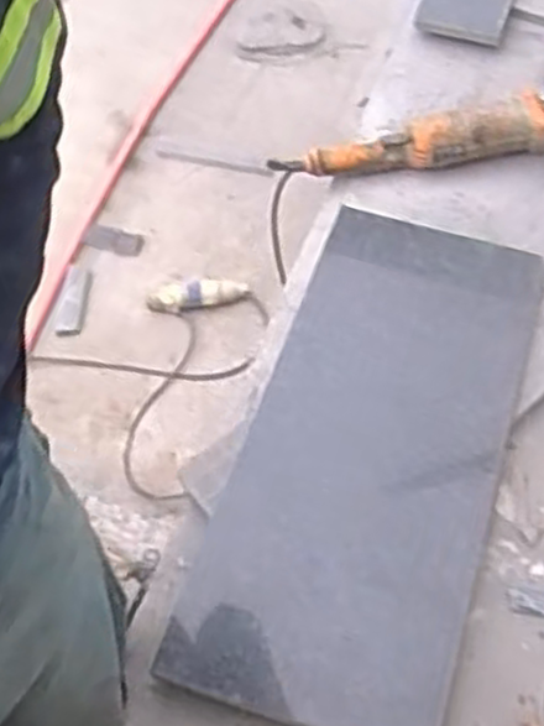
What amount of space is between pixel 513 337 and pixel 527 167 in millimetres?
256

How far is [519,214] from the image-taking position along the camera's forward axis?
1.048 m

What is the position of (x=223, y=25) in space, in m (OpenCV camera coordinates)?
(-0.136, -0.902, 2.377)

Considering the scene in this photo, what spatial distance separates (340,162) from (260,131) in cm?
112.9

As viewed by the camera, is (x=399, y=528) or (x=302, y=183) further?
(x=302, y=183)

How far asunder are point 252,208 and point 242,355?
36.4cm

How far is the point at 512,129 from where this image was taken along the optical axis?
3.490 feet

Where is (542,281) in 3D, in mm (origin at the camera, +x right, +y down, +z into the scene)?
(295, -88, 980)

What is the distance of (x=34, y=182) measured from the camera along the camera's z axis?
385 mm

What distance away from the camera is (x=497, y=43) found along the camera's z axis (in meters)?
1.196

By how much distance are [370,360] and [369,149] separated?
28.0 cm

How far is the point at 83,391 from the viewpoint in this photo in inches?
72.90

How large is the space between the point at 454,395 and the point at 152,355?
103.7 centimetres

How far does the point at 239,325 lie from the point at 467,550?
107.9 cm

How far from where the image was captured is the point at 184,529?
923 mm

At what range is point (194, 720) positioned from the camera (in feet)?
2.757

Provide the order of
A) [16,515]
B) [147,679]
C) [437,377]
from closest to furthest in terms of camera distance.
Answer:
[16,515] → [147,679] → [437,377]

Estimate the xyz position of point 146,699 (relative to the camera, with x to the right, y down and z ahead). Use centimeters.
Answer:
(-10.0, 27.4, 84.6)

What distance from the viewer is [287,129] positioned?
2147 mm

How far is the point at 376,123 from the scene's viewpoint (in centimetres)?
117.6

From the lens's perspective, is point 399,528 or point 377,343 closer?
point 399,528

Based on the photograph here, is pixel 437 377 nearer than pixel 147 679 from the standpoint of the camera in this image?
No

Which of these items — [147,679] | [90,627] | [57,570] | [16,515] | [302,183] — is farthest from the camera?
[302,183]
